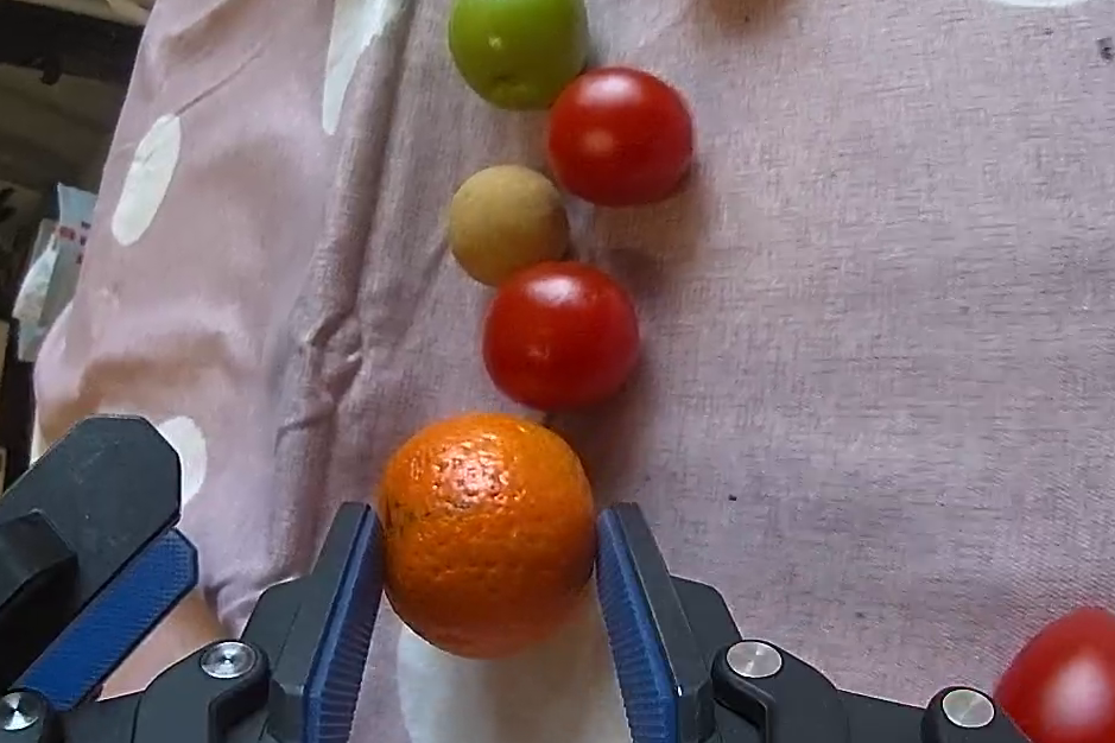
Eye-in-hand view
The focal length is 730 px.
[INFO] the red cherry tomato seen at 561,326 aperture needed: 0.028 meters
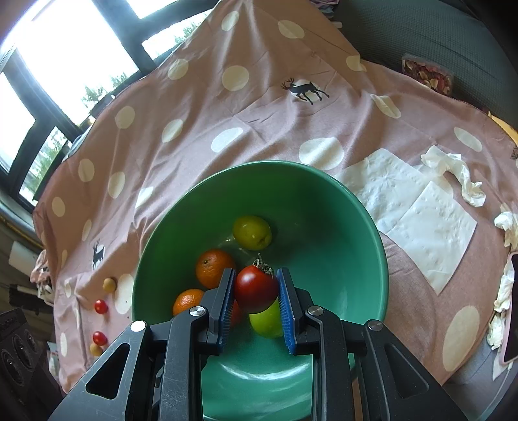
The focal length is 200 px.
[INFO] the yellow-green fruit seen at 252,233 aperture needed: 0.040 meters
